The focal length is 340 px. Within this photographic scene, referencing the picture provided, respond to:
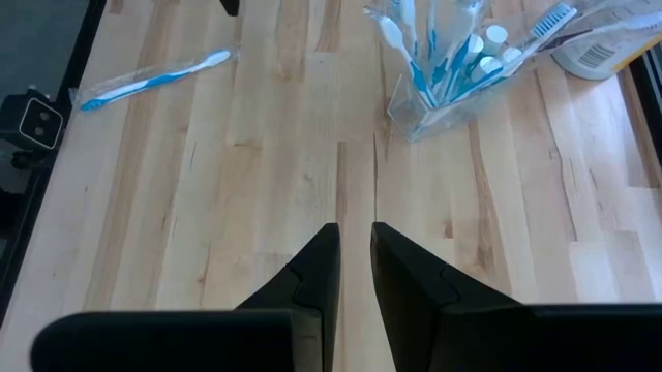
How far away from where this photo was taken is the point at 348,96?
1.386 feet

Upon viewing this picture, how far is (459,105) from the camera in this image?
0.427 metres

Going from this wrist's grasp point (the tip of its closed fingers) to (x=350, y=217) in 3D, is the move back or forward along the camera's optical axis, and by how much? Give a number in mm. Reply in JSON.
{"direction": "forward", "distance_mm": 263}

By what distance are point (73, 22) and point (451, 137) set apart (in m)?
0.506

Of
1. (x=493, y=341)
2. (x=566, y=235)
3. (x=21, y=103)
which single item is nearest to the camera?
(x=493, y=341)

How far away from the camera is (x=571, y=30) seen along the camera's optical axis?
13.17 inches

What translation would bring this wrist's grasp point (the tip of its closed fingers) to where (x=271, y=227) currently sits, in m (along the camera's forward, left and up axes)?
(0.255, 0.073, -0.029)

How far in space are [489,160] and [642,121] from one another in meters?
0.224

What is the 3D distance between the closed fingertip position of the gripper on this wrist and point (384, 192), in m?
0.280

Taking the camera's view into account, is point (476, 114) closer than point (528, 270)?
No

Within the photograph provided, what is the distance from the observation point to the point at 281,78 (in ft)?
1.398

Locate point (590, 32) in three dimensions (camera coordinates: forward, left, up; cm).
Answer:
(33.3, -26.1, 15.1)

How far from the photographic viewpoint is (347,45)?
1.470 ft

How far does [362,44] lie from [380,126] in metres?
0.124

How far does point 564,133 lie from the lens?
0.422 meters

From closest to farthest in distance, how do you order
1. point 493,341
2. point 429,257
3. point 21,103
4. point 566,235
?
1. point 493,341
2. point 429,257
3. point 21,103
4. point 566,235

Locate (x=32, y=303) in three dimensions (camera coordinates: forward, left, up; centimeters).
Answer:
(32.5, 28.9, -11.7)

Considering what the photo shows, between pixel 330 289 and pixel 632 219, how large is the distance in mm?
480

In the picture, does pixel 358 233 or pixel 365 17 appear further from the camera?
pixel 365 17

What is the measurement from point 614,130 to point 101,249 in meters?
0.623

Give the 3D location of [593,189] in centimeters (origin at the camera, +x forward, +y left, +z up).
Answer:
(39.9, -31.6, -0.7)

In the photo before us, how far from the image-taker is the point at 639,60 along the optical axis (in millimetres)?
457

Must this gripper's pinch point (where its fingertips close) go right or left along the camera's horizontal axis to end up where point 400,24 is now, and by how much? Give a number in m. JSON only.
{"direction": "right", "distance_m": 0.046}

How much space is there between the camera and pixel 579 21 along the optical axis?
1.057ft

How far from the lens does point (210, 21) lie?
44.8cm

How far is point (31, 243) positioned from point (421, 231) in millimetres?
409
